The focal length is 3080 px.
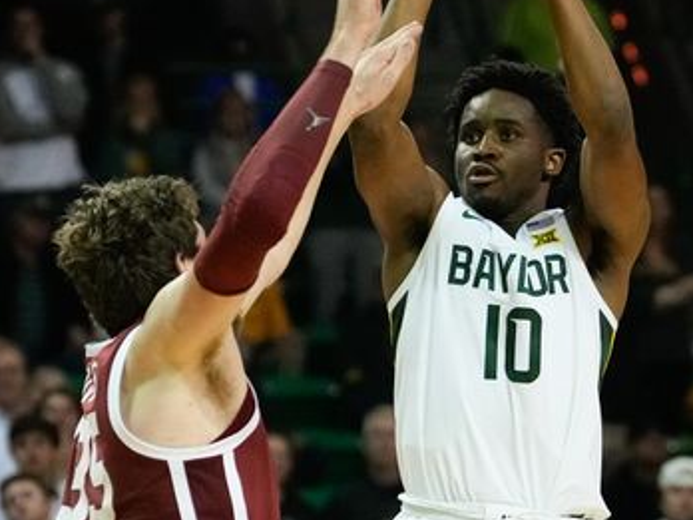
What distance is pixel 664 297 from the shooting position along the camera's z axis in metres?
16.5

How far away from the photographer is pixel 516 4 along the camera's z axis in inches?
670

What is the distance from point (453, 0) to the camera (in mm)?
19715

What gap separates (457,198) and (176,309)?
165 cm

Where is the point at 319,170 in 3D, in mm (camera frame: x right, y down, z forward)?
(-57, -190, 6518)

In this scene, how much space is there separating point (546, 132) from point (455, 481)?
977 mm

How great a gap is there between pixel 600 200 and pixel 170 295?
1.68 m

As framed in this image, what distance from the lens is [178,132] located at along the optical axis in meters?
17.4

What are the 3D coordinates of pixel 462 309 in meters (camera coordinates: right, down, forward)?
(0.29, 0.12, 7.70)

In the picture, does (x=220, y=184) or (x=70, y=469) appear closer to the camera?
(x=70, y=469)

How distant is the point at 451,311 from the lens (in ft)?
25.3

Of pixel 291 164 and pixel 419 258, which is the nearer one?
pixel 291 164

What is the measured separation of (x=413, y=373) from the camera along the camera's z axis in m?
7.72

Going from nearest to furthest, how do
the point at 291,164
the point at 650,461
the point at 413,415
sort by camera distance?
1. the point at 291,164
2. the point at 413,415
3. the point at 650,461

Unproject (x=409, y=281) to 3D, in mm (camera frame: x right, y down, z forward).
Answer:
(160, 56, 7843)

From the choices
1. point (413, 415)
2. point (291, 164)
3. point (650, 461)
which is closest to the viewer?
point (291, 164)

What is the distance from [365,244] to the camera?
57.1 feet

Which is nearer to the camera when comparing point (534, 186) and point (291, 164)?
point (291, 164)

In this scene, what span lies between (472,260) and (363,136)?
43 cm

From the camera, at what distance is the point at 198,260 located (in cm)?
640

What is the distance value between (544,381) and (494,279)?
29 cm

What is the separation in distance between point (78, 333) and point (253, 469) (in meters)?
9.40

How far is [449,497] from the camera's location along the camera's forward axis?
25.1 feet
